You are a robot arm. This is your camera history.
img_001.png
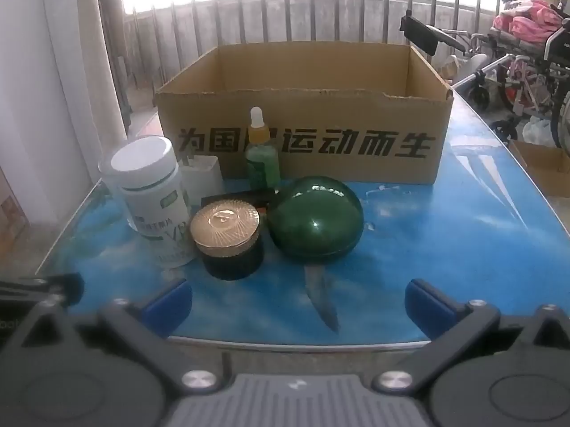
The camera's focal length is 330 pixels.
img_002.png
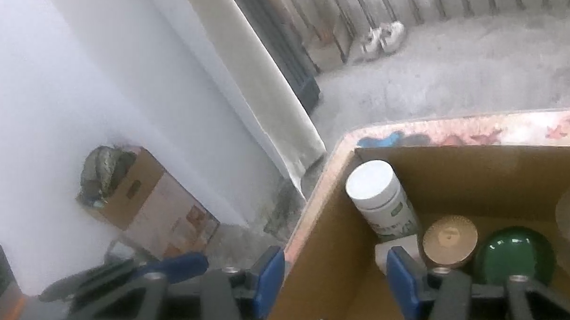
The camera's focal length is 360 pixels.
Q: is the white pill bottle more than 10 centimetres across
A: No
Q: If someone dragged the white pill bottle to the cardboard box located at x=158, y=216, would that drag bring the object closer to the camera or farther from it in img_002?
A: Farther
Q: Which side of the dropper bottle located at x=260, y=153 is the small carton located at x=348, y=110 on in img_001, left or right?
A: Right
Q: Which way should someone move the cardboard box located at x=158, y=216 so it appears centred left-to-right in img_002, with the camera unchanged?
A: Right
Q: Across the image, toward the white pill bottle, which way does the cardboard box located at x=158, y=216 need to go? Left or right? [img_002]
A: Right
